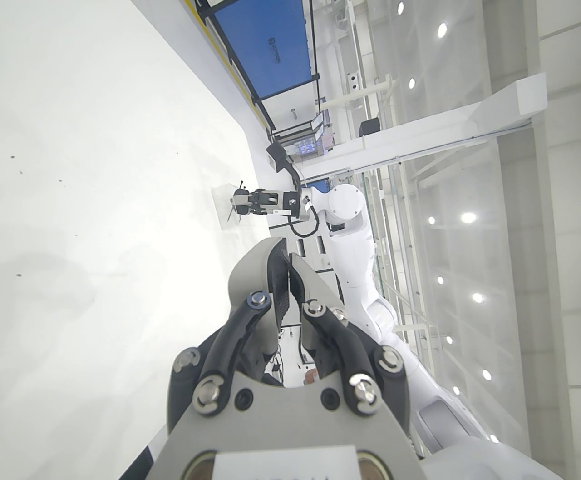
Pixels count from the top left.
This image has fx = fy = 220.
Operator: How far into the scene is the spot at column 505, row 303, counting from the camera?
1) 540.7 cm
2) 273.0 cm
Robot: 2)
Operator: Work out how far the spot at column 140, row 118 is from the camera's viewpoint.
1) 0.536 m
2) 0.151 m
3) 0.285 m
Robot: 3)
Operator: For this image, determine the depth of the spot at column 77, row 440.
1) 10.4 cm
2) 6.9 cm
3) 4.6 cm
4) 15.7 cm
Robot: 4)
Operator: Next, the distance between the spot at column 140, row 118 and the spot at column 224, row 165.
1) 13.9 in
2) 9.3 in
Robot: 2)
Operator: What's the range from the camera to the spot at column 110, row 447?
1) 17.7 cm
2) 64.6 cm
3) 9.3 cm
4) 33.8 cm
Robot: 1)
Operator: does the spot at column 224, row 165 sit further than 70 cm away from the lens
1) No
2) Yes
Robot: 1)
